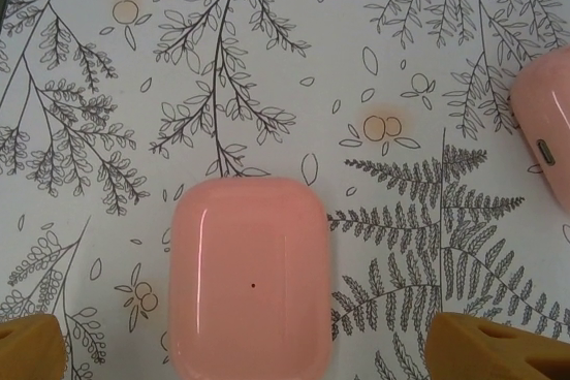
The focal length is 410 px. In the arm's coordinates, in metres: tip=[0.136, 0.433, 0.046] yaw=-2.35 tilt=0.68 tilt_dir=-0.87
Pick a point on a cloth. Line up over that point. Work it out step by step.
Cloth: at (407, 1)
Spot straight below the gripper: (241, 327)
Offset right in the image ≈ 0.062 m
Offset up in the image ≈ 0.111 m
Image right, in the arm's axes = (cos(yaw), sin(yaw)) = (cos(-2.35), sin(-2.35)) = (-0.703, -0.711)
Image up, in the arm's axes = (-sin(yaw), cos(yaw)) = (0.711, -0.703)
Move = offset right × image right + offset up × image up = 0.062 × (-0.703, -0.711) + 0.111 × (0.711, -0.703) = (0.035, -0.122) m
Goal = tip + move = (0.136, 0.433) + (0.035, -0.122) = (0.171, 0.311) m
Distance to move = √(0.035² + (-0.122)²) = 0.127 m
Lined up to begin with (within 0.02 m)? 0.127 ≥ 0.02, so no
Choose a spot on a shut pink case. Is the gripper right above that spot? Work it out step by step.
Shut pink case: at (252, 285)
Spot straight below the gripper: (241, 327)
Offset right in the image ≈ 0.002 m
Offset up in the image ≈ 0.011 m
Image right, in the arm's axes = (cos(yaw), sin(yaw)) = (cos(-2.35), sin(-2.35)) = (-0.703, -0.711)
Image up, in the arm's axes = (-sin(yaw), cos(yaw)) = (0.711, -0.703)
Move = offset right × image right + offset up × image up = 0.002 × (-0.703, -0.711) + 0.011 × (0.711, -0.703) = (0.006, -0.009) m
Goal = tip + move = (0.136, 0.433) + (0.006, -0.009) = (0.142, 0.424) m
Distance to move = √(0.006² + (-0.009)²) = 0.011 m
Lined up (within 0.02 m)? 0.011 < 0.02, so yes
